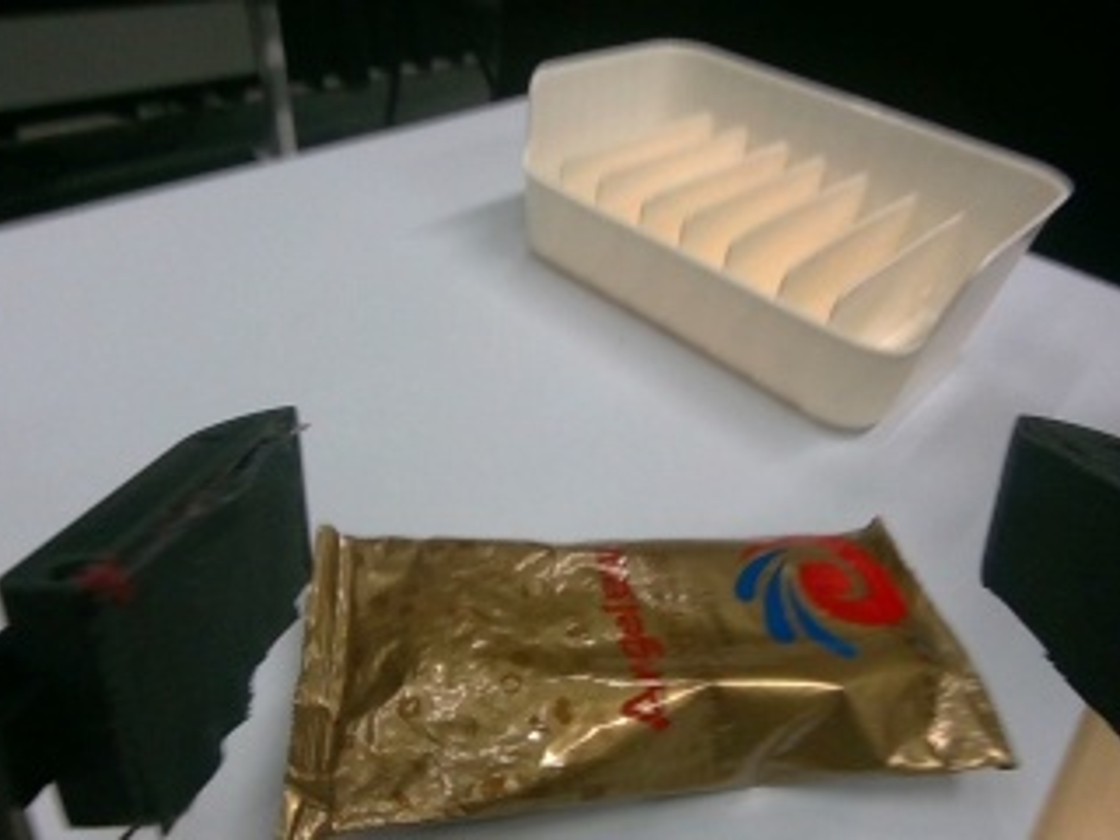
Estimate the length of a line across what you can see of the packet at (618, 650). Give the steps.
Real size ≈ 19.2 cm
Endpoints: (297, 685), (938, 617)
Apparent size = √((938 - 297)² + (685 - 617)²) = 645 px
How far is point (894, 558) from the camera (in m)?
0.262
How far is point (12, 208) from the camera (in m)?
1.648
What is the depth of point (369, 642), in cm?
20.9
